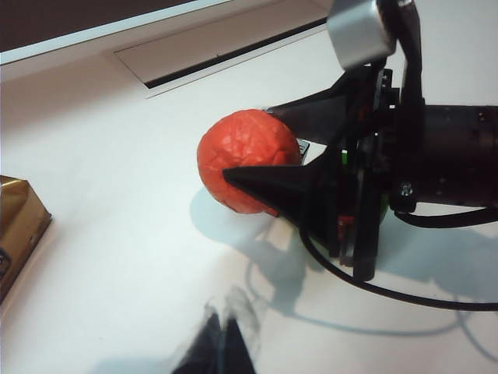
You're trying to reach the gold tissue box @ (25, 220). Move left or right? Confirmed: left.
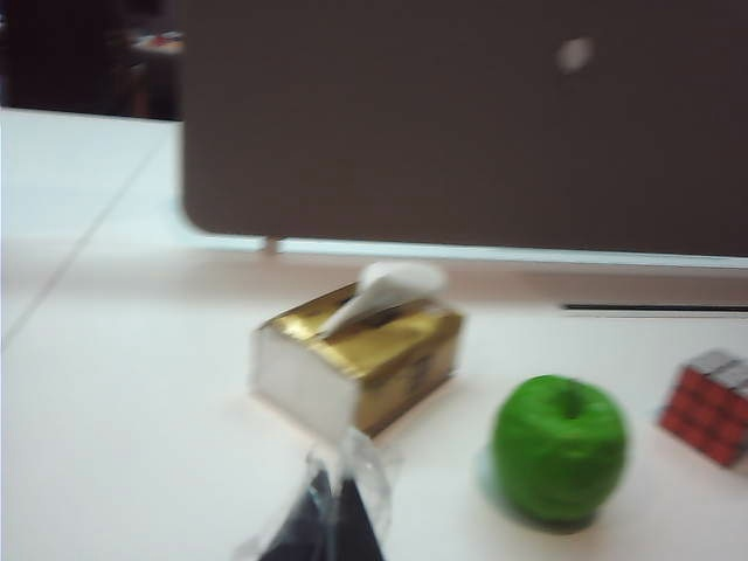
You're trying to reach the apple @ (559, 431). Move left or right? Confirmed: right.
